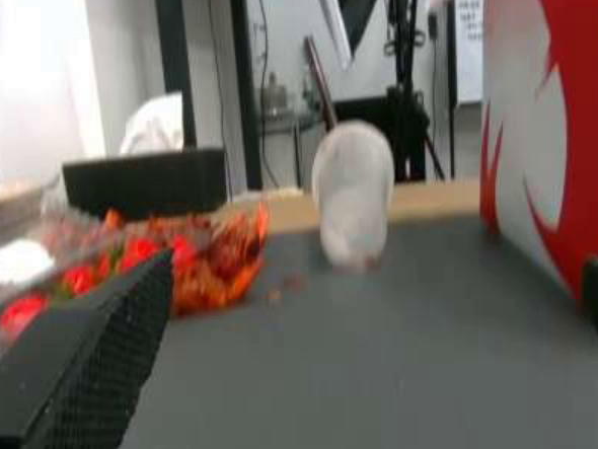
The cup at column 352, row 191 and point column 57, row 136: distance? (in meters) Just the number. 0.648
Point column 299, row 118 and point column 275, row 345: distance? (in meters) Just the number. 1.734
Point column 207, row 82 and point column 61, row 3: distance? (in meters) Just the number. 0.397
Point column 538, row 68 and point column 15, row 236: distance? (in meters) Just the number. 0.468
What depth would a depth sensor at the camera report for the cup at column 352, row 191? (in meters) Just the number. 0.420
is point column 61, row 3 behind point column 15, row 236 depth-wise Yes.
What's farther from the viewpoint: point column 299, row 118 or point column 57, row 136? point column 299, row 118
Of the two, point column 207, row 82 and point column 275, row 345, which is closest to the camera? point column 275, row 345
